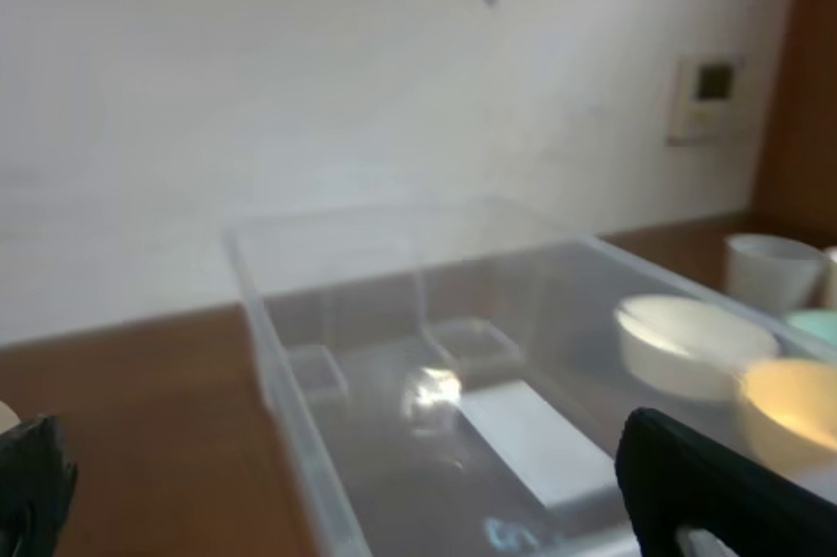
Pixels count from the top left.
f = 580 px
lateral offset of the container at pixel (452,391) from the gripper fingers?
Roughly 3.4 inches right for the container at pixel (452,391).
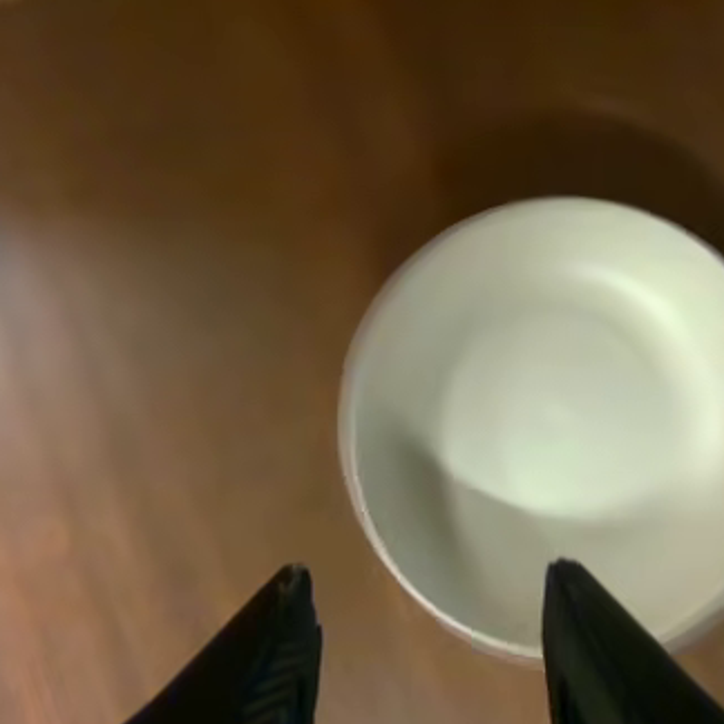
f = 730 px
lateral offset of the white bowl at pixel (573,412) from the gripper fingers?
Roughly 2.7 inches right for the white bowl at pixel (573,412).
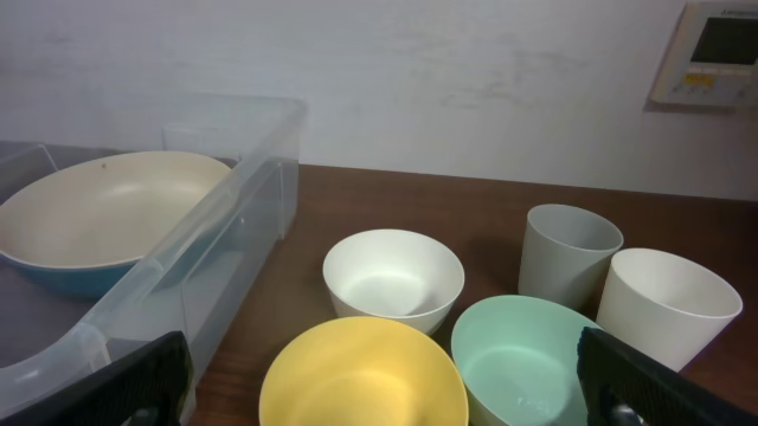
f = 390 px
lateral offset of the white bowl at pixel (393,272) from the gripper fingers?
Roughly 0.6 inches right for the white bowl at pixel (393,272).
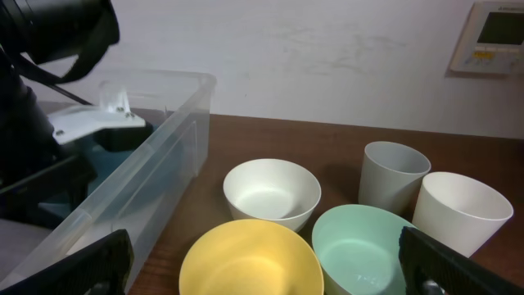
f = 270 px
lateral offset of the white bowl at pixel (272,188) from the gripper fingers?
Roughly 0.6 inches right for the white bowl at pixel (272,188).
